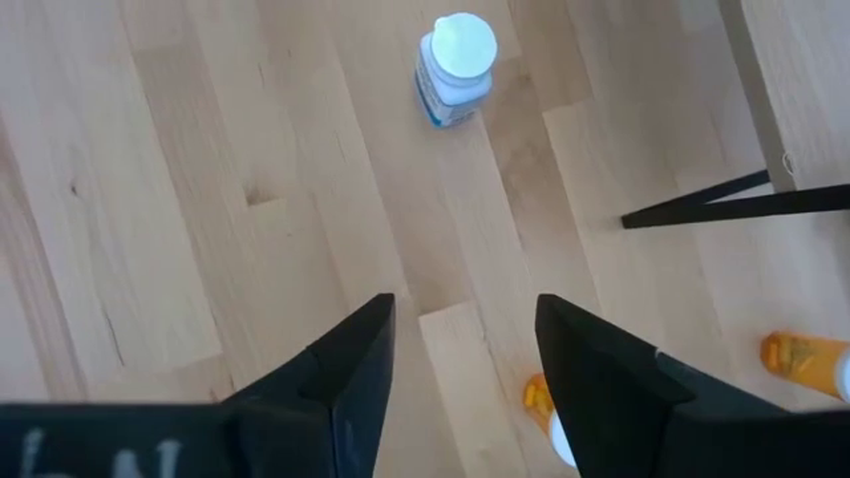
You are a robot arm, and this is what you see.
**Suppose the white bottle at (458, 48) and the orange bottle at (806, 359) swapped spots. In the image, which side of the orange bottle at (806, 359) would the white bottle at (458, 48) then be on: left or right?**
Right

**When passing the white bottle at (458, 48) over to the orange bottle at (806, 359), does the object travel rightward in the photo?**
Yes

